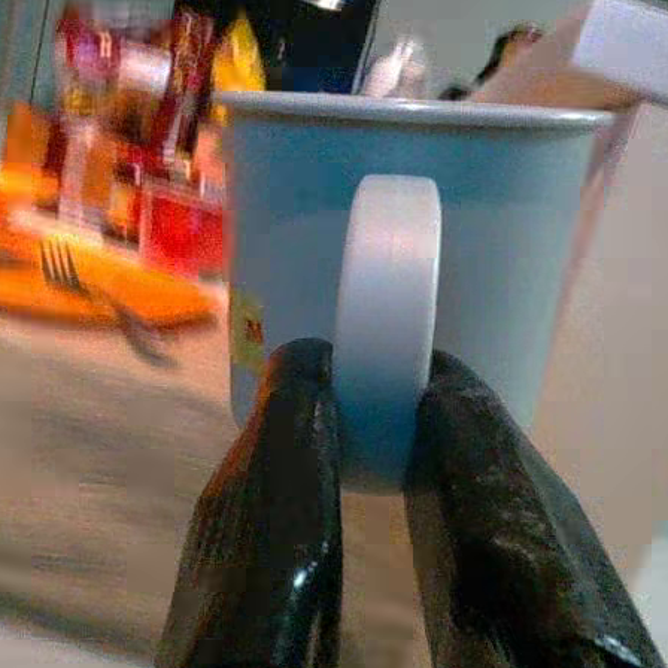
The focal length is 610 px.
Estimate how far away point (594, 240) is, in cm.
31.5
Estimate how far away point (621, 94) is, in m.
0.31
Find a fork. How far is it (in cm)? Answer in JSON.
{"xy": [61, 267], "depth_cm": 45.1}
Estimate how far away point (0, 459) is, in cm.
33.9
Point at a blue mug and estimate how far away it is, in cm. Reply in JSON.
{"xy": [407, 255], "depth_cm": 8.3}
